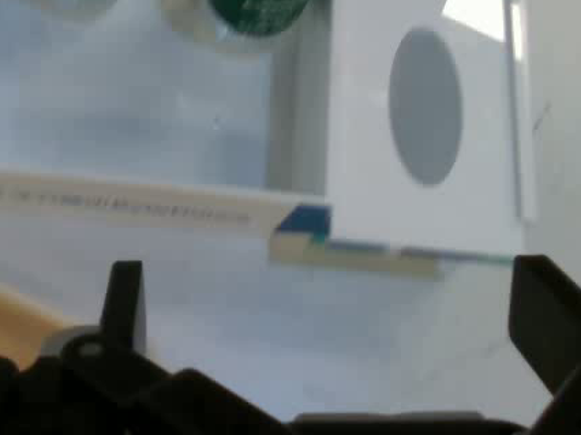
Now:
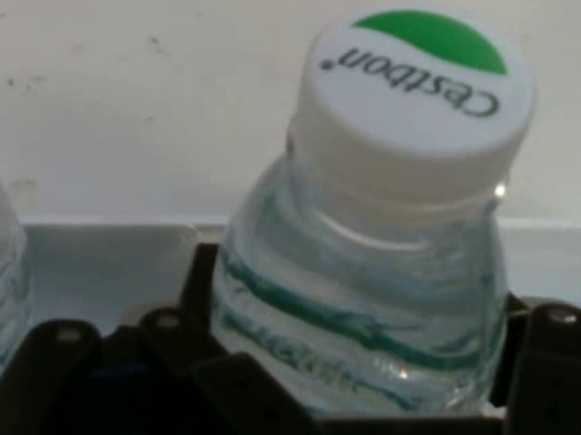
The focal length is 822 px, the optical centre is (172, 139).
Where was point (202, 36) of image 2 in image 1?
out of view
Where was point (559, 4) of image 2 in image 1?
out of view
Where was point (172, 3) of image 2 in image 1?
out of view
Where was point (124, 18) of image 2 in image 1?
out of view
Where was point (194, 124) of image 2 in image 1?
out of view
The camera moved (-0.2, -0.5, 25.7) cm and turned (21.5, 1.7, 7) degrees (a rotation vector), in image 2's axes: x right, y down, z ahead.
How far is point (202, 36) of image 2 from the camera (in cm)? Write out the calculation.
Same point in image 1: out of view, so can't triangulate
Depth by eye ≈ 40.6 cm
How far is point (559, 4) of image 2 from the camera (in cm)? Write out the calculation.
Same point in image 1: out of view, so can't triangulate
Depth by eye ≈ 43.8 cm
